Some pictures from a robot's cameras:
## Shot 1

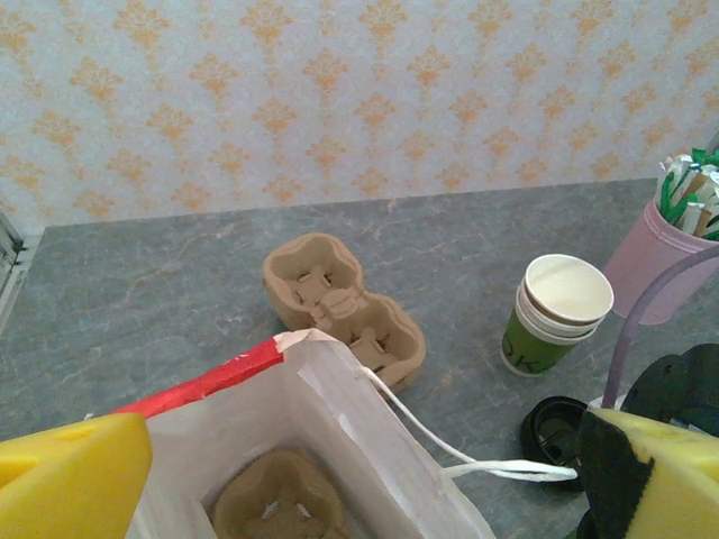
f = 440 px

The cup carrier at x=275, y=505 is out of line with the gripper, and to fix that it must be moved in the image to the right.
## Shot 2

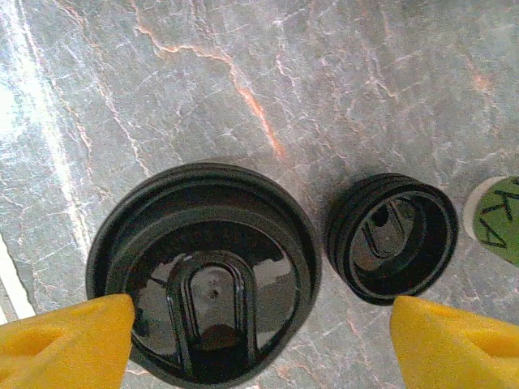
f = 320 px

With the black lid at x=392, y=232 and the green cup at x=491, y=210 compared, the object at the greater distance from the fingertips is the green cup.
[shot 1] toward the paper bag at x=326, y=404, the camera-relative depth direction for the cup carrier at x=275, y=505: closer
